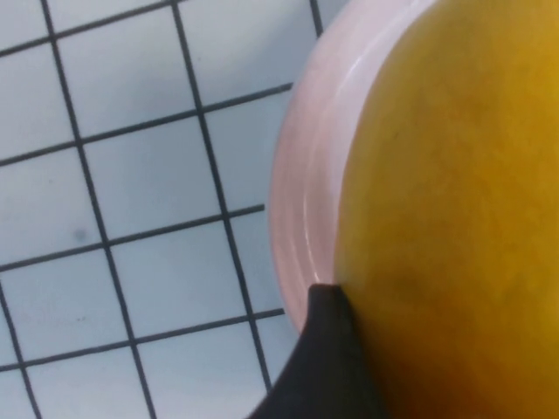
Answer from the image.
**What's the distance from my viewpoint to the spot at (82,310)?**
About 21cm from the camera.

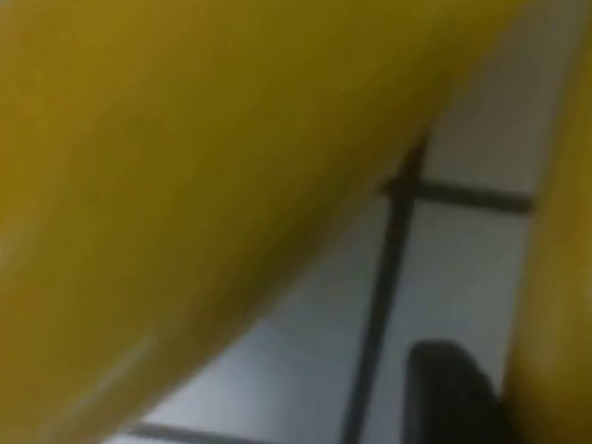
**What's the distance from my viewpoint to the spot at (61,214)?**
About 9cm from the camera.

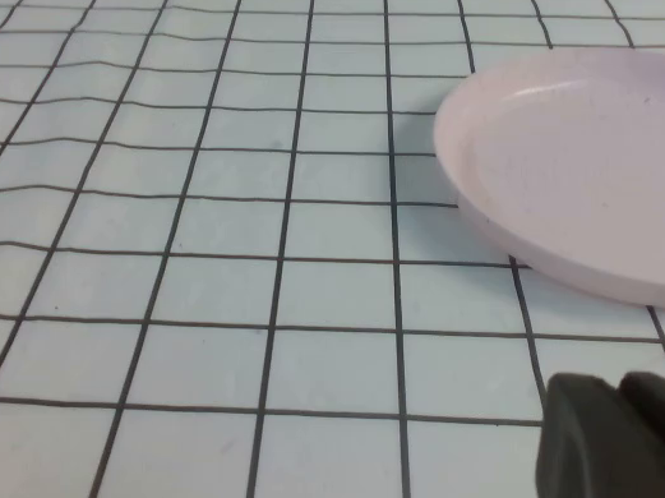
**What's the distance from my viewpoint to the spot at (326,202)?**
About 35cm from the camera.

